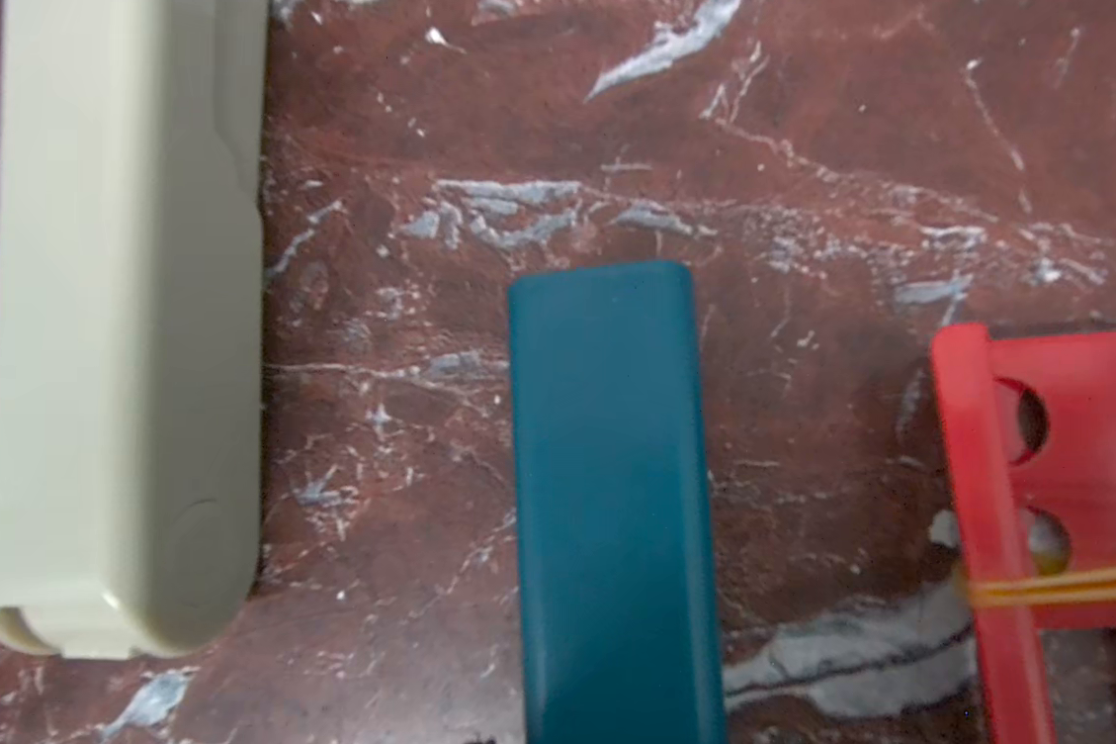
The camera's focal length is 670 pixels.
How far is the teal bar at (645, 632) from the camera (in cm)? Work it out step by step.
Physical size ≈ 2.6 cm
Endpoints: (523, 639), (717, 629)
Size in pixels = sqrt((717 - 523)^2 + (639 - 629)^2) = 194 px
Distance from the camera = focal length * physical size / size in pixels = 670 * 2.6 / 194 = 9.0 cm
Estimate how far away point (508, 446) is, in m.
0.125
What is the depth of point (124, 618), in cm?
10.1
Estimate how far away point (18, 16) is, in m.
0.106
